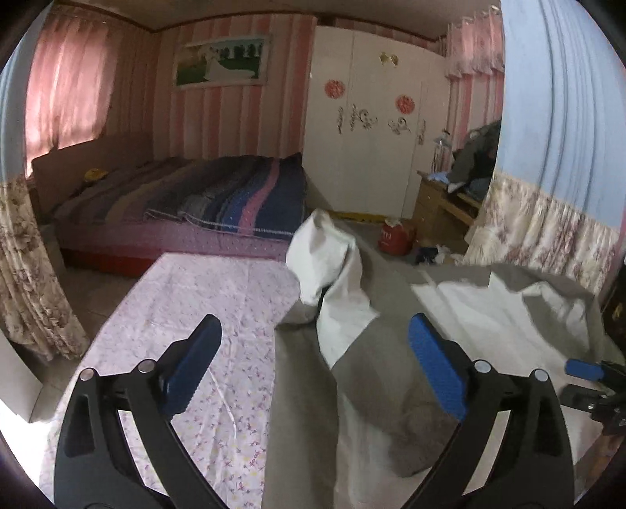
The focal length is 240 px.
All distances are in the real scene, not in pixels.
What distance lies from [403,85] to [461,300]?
8.367 feet

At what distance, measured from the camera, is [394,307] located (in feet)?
0.946

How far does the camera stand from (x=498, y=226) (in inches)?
19.52

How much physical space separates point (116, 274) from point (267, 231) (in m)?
1.228

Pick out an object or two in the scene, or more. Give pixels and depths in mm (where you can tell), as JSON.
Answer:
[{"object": "striped blanket", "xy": [219, 196], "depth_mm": 1336}, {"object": "white wardrobe", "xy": [372, 129], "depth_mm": 2223}, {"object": "pink floral cloth", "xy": [219, 313]}, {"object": "wooden desk", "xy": [442, 200], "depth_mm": 1600}]

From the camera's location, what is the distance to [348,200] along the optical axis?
8.459 feet

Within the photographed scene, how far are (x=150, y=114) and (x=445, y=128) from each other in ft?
12.382

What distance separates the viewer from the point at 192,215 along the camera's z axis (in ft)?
3.768

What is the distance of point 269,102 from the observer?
253.0 cm

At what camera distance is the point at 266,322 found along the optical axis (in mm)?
309

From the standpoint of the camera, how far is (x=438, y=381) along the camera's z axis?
2.88 inches

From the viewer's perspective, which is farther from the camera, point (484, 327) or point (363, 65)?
point (363, 65)

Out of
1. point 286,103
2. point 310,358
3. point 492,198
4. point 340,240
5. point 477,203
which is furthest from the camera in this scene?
point 286,103

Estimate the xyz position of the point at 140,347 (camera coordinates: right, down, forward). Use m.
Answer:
(-0.220, 0.123, 0.231)

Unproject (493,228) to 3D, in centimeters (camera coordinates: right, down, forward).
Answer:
(48.0, -6.0, 51.1)

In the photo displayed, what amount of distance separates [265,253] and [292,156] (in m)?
1.969

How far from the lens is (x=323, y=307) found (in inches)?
10.92

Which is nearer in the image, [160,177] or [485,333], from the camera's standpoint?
[485,333]
